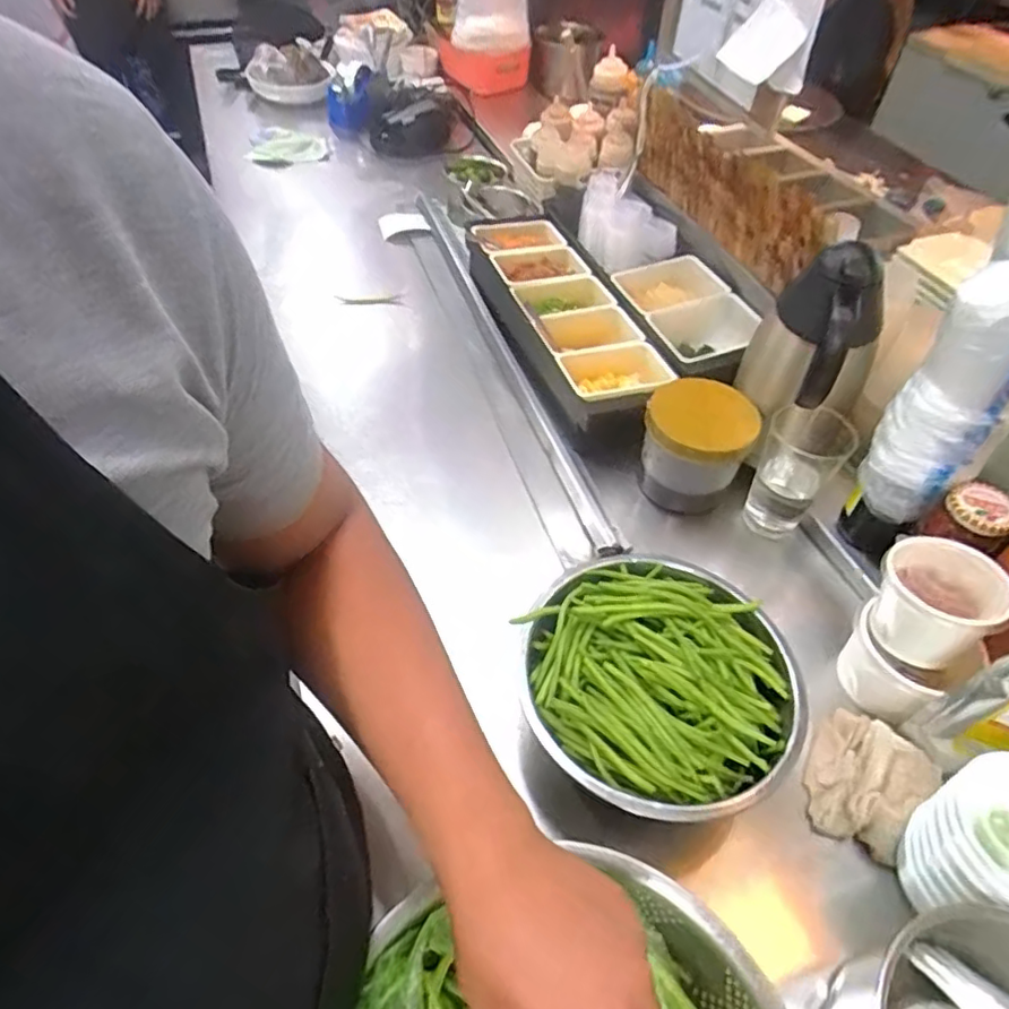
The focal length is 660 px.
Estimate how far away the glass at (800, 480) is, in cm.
76.4
